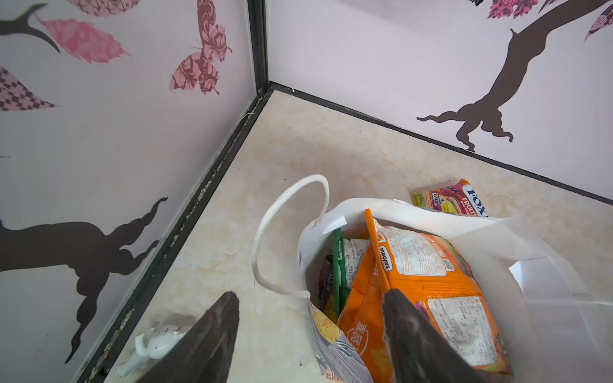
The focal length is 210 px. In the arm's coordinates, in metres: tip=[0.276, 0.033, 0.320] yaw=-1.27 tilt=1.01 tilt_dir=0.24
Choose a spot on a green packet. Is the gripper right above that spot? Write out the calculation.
Green packet: at (350, 249)
Where the gripper would land: (289, 317)
Offset right in the picture: about 0.062 m
Offset up in the picture: about 0.060 m
Picture right, in the arm's axes = (cos(yaw), sin(yaw)) = (cos(-1.27), sin(-1.27)) = (0.296, -0.955)
Picture up, in the arm's axes = (-sin(yaw), cos(yaw)) = (0.955, 0.296)
Move = offset right * picture right + offset up * picture up = 0.062 * (0.296, -0.955) + 0.060 * (0.955, 0.296) = (0.076, -0.041) m
Goal = tip + move = (0.276, 0.033) + (0.076, -0.041) = (0.352, -0.008) m
Length of the move = sqrt(0.076^2 + (-0.041)^2) = 0.086 m
Lined up (within 0.02 m)? 0.086 >= 0.02, so no
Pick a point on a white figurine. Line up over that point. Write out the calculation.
White figurine: at (164, 337)
Where the gripper would land: (289, 317)
Offset right in the picture: about -0.175 m
Offset up in the picture: about -0.022 m
Picture right, in the arm's axes = (cos(yaw), sin(yaw)) = (cos(-1.27), sin(-1.27)) = (0.296, -0.955)
Picture up, in the arm's axes = (-sin(yaw), cos(yaw)) = (0.955, 0.296)
Move = offset right * picture right + offset up * picture up = -0.175 * (0.296, -0.955) + (-0.022) * (0.955, 0.296) = (-0.073, 0.161) m
Goal = tip + move = (0.276, 0.033) + (-0.073, 0.161) = (0.203, 0.194) m
Length of the move = sqrt((-0.073)^2 + 0.161^2) = 0.177 m
Lined up before moving (within 0.02 m)? 0.177 >= 0.02, so no
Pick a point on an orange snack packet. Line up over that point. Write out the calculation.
Orange snack packet: at (412, 261)
Where the gripper would land: (289, 317)
Offset right in the picture: about 0.111 m
Offset up in the picture: about 0.040 m
Picture right, in the arm's axes = (cos(yaw), sin(yaw)) = (cos(-1.27), sin(-1.27)) = (0.296, -0.955)
Picture up, in the arm's axes = (-sin(yaw), cos(yaw)) = (0.955, 0.296)
Move = offset right * picture right + offset up * picture up = 0.111 * (0.296, -0.955) + 0.040 * (0.955, 0.296) = (0.071, -0.094) m
Goal = tip + move = (0.276, 0.033) + (0.071, -0.094) = (0.347, -0.061) m
Length of the move = sqrt(0.071^2 + (-0.094)^2) = 0.118 m
Lined up before moving (within 0.02 m)? 0.118 >= 0.02, so no
